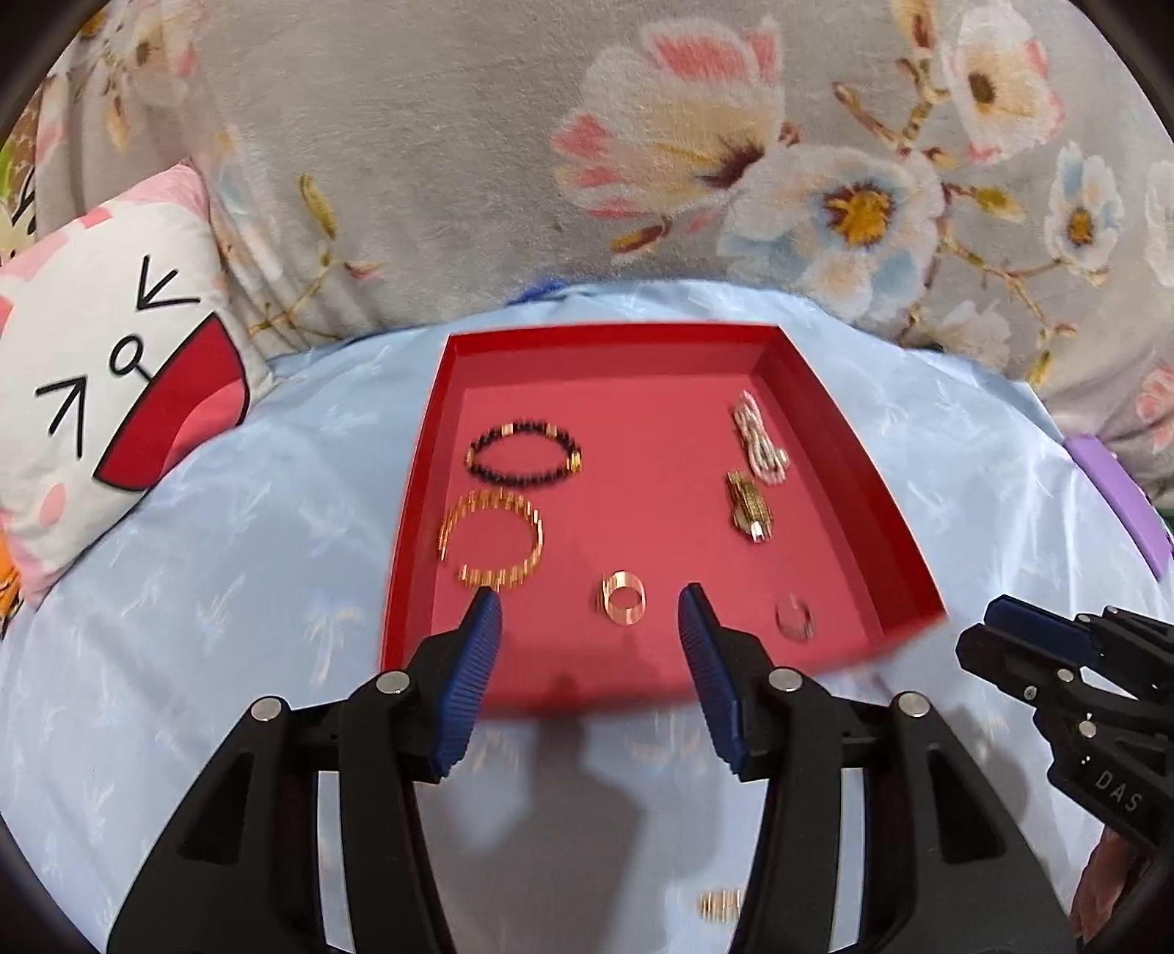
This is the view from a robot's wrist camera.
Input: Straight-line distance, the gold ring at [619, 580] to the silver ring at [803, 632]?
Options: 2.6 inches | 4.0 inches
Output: 4.0 inches
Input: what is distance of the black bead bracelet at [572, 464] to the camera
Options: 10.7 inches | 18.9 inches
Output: 10.7 inches
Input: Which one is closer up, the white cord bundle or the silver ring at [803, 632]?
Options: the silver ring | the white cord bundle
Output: the silver ring
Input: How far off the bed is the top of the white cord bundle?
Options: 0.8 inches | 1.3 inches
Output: 1.3 inches
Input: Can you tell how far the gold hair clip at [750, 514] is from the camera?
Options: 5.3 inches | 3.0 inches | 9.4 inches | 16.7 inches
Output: 9.4 inches
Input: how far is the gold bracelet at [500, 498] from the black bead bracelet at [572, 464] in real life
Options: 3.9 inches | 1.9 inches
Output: 1.9 inches
